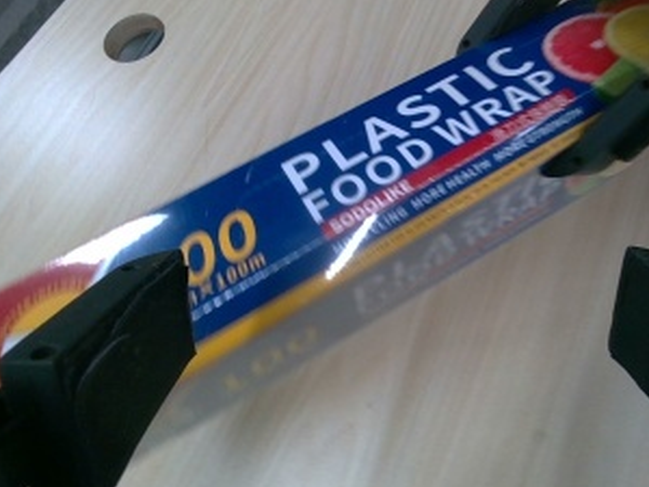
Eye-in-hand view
Query: What's the distance to the point at (68, 128) from the camera position?
Result: 34.4 centimetres.
Query: Tell me how far into the scene the point at (96, 459) sits, measured from the camera.
Result: 6.6 centimetres.
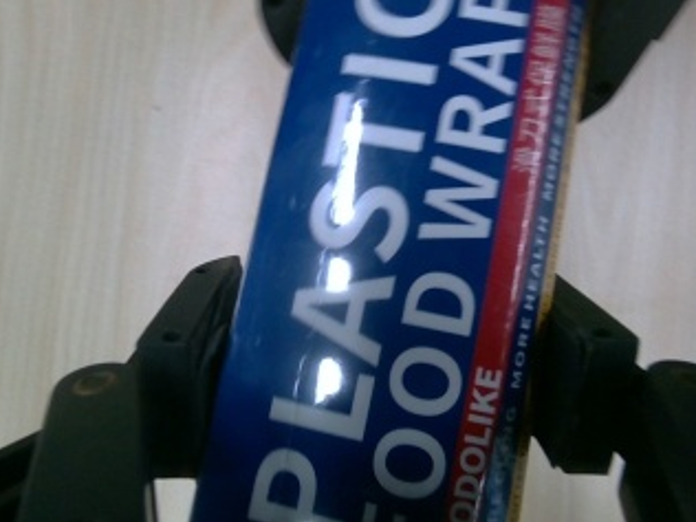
Query: What's the distance to the point at (531, 139) from the camera position?
Result: 6.3 centimetres.
Query: Tell me how far into the scene the point at (558, 492) sits, measured from the camera.
Result: 22.1 centimetres.
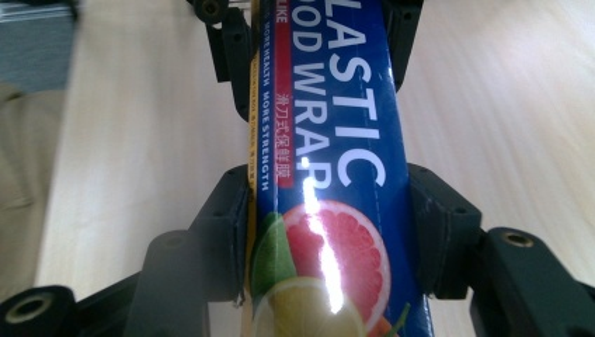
Query: What's the distance to the point at (489, 322) from the camera position?
Result: 6.2 centimetres.
Query: Tell me how far into the scene the point at (444, 216) sits, measured from the camera.
Result: 6.5 centimetres.
